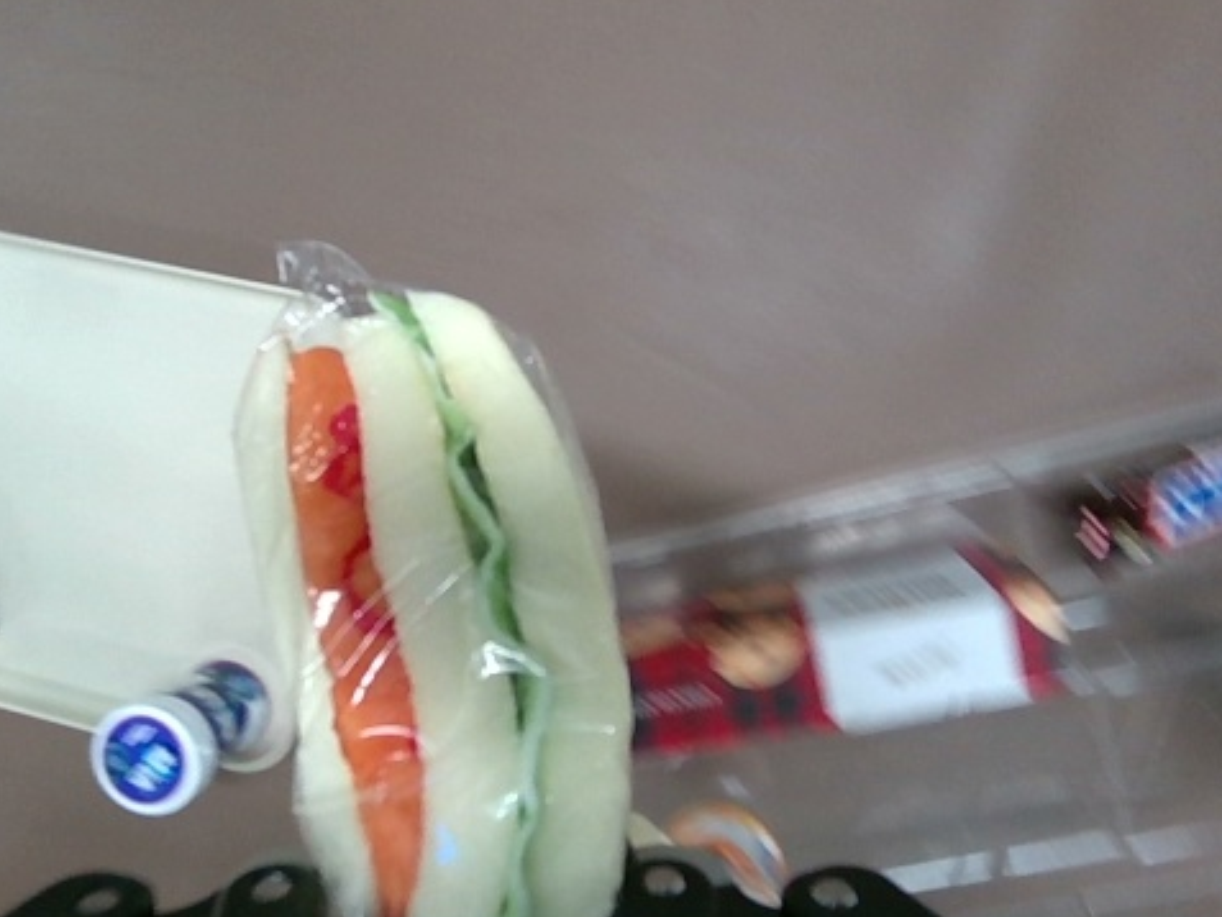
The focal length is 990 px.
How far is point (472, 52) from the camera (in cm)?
50.2
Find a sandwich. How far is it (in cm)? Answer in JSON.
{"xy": [413, 475], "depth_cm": 14.2}
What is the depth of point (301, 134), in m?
0.518
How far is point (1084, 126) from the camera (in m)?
0.464
